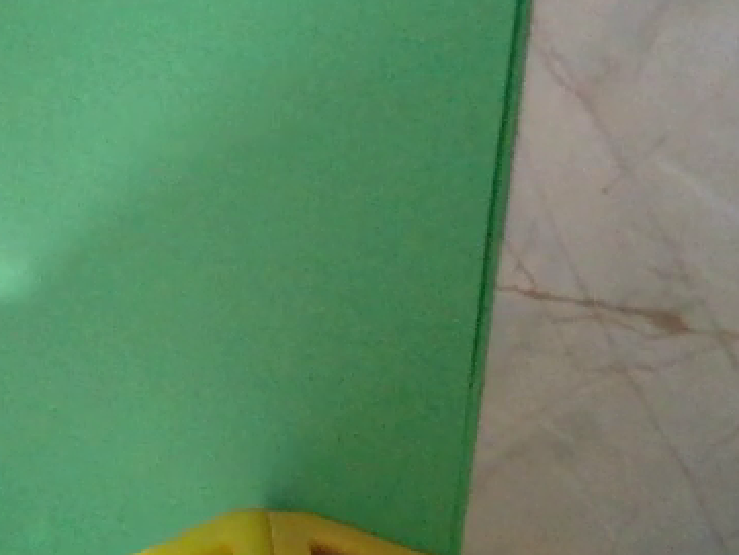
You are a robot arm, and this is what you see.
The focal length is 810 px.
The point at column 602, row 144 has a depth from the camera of 5.0 centimeters.
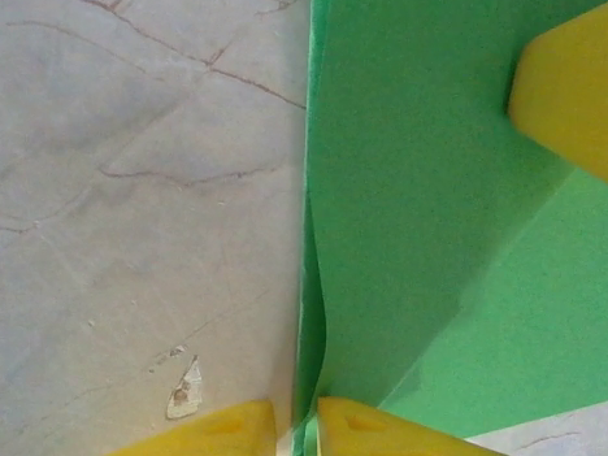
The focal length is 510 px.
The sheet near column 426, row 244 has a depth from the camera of 9.6 centimeters.
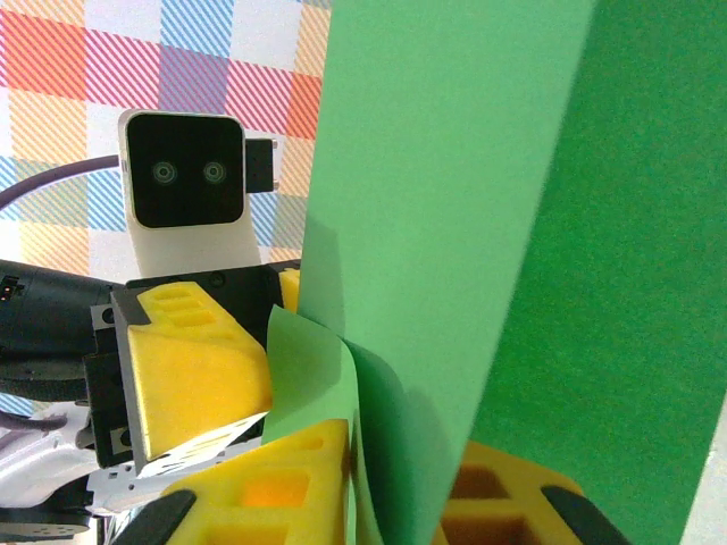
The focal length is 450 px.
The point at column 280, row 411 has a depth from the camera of 12.0 centimeters.
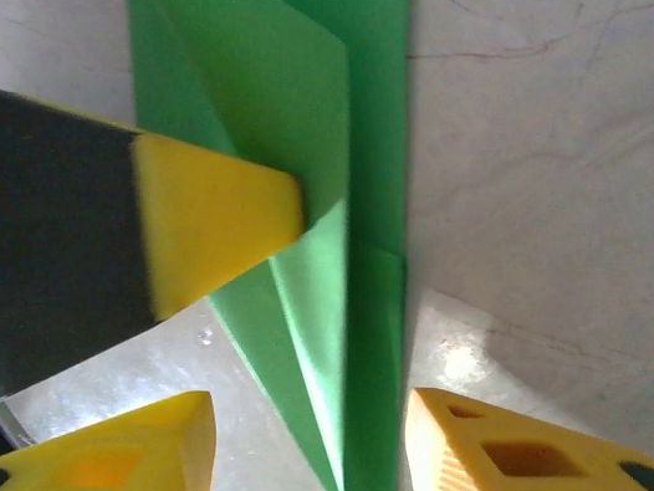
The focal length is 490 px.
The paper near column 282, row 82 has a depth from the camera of 11.6 centimeters.
